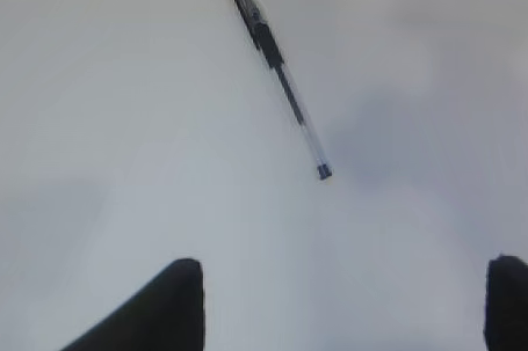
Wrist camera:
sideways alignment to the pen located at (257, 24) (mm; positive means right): -58
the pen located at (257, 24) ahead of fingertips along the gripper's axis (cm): 28.8
